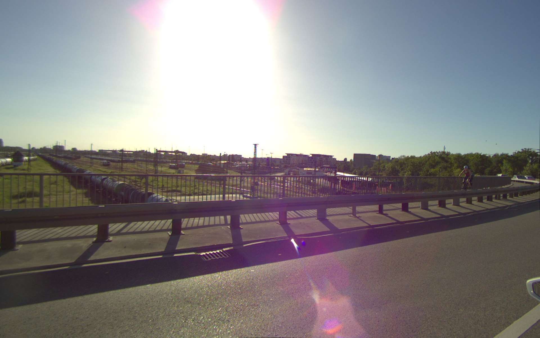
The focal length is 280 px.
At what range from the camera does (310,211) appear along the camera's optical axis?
28.2 feet

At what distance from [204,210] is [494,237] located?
6591 millimetres

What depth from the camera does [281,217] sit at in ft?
23.2

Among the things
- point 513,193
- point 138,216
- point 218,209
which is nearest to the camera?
point 138,216

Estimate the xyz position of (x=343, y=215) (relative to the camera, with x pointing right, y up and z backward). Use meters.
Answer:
(2.12, -1.26, -8.20)

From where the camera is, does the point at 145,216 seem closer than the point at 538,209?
Yes

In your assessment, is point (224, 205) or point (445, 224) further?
point (445, 224)

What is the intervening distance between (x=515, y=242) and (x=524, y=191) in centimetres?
1801

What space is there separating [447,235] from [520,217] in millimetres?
5084

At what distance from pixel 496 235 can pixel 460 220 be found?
7.16 feet

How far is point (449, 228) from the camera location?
24.2 feet

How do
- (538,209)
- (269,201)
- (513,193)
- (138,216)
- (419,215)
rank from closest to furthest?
1. (138,216)
2. (269,201)
3. (419,215)
4. (538,209)
5. (513,193)

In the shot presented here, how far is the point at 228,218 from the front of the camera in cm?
718

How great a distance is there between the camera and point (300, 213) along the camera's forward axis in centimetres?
820

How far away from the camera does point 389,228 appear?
23.8ft

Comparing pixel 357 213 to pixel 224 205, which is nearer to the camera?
pixel 224 205

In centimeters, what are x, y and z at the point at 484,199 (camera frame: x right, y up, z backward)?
(1050, -135, -1366)

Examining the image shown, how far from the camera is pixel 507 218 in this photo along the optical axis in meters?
9.18

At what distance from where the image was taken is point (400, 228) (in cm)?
734

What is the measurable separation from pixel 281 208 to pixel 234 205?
48.6 inches

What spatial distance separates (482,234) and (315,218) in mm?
4006

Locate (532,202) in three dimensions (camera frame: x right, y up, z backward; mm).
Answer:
(13352, -1554, -14203)

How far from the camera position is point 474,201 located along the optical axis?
12.7 metres
